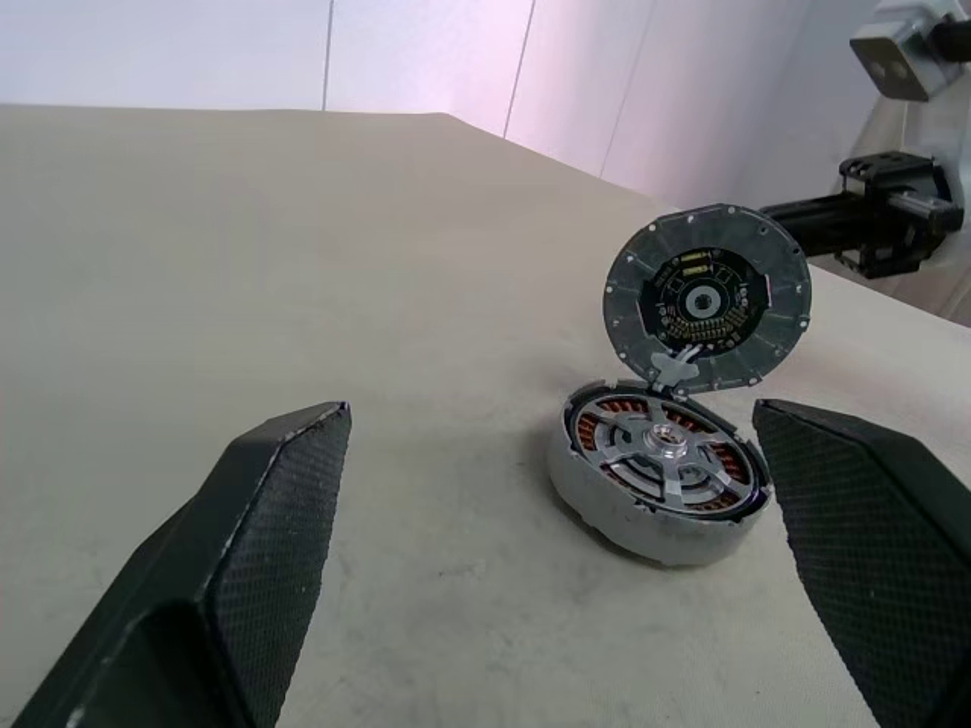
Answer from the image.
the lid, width ~0.089 m
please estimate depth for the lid ~0.271 m
